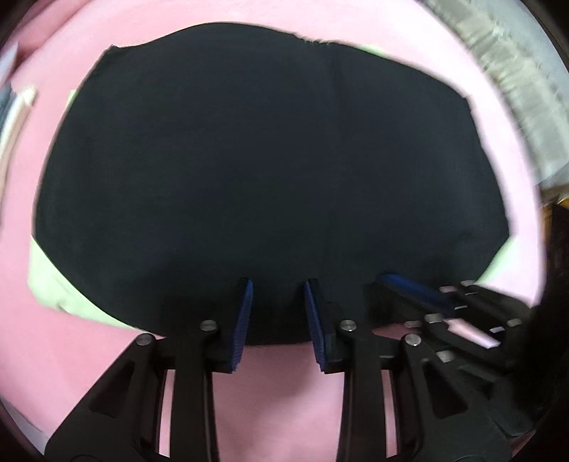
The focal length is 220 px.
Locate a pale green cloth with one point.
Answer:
(60, 283)

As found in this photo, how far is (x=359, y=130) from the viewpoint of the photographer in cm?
14.4

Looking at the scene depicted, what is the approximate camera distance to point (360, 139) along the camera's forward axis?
143mm

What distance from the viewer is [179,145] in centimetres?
12.2

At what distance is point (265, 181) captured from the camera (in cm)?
13.1

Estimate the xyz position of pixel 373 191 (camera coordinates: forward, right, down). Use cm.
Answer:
(14.4, 6.4, -2.8)

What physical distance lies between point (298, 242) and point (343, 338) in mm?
74

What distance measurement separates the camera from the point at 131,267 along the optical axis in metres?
0.116

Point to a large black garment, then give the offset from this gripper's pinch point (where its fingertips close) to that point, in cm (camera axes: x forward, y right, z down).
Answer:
[255, 171], offset (-0.1, -1.7, -7.1)

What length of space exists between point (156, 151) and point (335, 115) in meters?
0.126

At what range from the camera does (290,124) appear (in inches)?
5.28

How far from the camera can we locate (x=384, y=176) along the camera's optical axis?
0.476 feet

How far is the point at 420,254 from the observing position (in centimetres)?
15.1

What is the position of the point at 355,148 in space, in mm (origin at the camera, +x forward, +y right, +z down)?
(142, 51, -58)

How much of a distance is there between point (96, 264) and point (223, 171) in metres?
0.112

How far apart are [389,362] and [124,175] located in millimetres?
178
